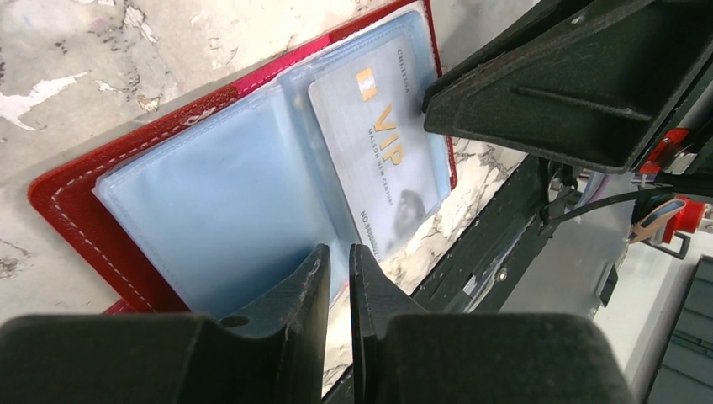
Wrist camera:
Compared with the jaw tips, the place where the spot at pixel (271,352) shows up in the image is lower.
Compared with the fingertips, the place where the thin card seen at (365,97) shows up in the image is higher.
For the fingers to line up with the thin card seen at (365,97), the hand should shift 10 mm to the right.
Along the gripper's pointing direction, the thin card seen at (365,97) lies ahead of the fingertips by 44 mm.
